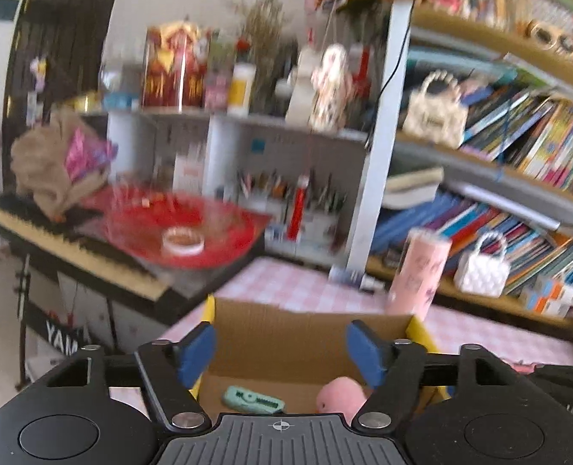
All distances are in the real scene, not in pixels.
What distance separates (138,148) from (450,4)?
1.017m

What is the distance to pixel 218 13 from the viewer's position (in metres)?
0.861

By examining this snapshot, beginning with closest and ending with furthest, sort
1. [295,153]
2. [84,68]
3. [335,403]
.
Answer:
[335,403] < [295,153] < [84,68]

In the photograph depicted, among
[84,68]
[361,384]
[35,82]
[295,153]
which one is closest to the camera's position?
[361,384]

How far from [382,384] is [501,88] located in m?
0.733

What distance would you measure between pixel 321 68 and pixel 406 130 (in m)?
0.203

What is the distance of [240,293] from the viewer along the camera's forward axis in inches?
22.10

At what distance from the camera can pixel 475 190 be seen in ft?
1.936

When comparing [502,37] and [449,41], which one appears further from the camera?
[449,41]

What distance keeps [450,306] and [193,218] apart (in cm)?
60.4

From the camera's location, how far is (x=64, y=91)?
1195 mm

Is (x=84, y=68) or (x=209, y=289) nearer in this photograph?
(x=209, y=289)

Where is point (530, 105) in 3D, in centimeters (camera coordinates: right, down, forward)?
(53.9, -29.2, 51.3)

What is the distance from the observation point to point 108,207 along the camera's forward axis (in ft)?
2.232

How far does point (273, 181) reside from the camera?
88.8 cm

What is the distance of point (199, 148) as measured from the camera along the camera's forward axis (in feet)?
2.733

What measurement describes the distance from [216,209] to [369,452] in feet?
2.347

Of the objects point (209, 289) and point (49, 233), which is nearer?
point (209, 289)

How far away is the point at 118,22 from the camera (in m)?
1.009

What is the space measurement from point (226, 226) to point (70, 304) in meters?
0.992

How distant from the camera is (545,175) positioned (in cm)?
54.7

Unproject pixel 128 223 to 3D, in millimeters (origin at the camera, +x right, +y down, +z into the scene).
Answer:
(-331, -21, 610)

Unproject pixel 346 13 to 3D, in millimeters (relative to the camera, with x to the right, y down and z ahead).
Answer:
(162, -598, 706)
